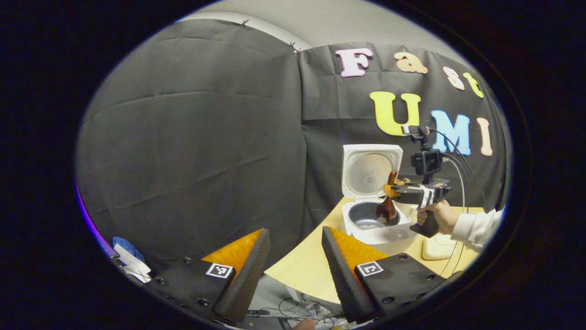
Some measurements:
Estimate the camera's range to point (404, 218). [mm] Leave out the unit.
401
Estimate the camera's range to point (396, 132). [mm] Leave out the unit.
764
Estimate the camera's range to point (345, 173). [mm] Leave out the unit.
556
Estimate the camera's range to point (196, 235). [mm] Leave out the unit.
494
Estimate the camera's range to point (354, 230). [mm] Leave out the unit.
404
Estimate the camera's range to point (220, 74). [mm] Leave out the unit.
527
